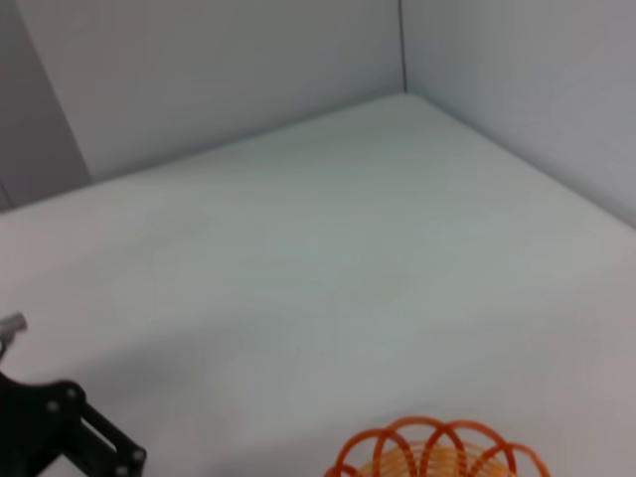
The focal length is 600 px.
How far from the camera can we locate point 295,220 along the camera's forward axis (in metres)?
0.561

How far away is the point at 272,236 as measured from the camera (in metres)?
0.545

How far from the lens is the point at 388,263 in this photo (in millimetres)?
487

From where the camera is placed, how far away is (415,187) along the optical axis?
57.6cm

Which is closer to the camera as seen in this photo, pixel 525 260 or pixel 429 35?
pixel 525 260

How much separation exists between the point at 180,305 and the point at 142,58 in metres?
0.299

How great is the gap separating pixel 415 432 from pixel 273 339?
14.2 cm

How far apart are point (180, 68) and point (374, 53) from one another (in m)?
0.230

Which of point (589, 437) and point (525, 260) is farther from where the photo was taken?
point (525, 260)

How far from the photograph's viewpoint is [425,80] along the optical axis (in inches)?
28.02

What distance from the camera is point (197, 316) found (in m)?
0.471

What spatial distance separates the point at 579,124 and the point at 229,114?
38.5 centimetres

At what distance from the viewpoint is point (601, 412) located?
1.139ft

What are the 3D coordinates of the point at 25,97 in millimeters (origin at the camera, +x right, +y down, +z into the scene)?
(-457, -218, 930)

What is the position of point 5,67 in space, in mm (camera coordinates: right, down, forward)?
(-471, -256, 897)

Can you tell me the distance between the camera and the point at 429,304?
440 millimetres

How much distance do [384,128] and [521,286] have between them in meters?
0.306

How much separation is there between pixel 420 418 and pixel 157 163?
0.504 m

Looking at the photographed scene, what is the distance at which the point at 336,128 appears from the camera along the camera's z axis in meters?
0.710

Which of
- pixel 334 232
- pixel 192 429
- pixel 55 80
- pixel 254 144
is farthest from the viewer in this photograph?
pixel 254 144

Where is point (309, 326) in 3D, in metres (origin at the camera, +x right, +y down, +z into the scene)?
(-0.011, 0.064, 0.442)

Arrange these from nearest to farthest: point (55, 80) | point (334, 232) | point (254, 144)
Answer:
point (334, 232), point (55, 80), point (254, 144)
